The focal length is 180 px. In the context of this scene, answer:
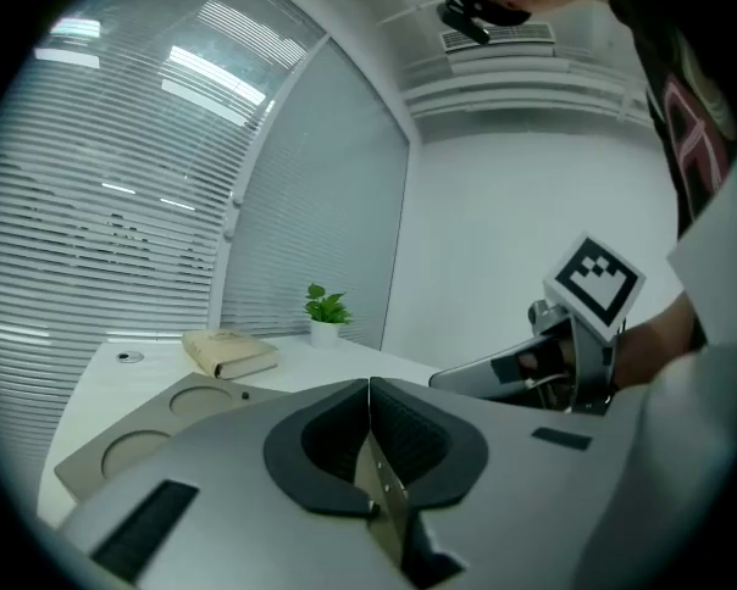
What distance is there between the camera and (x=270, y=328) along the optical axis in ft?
2.020

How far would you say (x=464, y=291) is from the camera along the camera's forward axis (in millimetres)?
1200

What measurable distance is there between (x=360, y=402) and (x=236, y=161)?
2.281 ft

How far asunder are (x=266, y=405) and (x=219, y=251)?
544 mm

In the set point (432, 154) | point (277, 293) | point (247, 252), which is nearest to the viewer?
point (247, 252)

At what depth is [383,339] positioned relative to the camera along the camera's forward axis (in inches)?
52.49

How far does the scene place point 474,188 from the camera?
48.75 inches

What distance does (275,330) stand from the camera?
0.632m

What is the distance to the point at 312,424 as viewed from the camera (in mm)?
62

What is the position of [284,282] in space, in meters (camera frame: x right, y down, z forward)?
(-0.309, -0.047, 0.647)

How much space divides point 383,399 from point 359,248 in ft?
3.105

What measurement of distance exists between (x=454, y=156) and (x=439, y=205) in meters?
0.568

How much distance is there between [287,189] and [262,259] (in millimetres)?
274

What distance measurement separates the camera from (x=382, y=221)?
1.134m

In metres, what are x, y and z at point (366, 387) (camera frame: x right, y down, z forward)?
(-0.001, 0.054, 0.102)

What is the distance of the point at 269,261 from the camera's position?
585 millimetres

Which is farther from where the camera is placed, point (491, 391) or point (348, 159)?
point (348, 159)

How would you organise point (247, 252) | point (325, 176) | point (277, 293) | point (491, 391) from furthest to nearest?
point (325, 176) → point (277, 293) → point (247, 252) → point (491, 391)

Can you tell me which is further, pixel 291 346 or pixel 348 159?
pixel 348 159

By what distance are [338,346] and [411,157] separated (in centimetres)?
162.9

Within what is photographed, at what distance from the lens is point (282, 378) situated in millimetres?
359

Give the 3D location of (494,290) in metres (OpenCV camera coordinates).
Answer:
(0.864, -0.029, 1.116)

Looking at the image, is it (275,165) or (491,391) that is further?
(275,165)
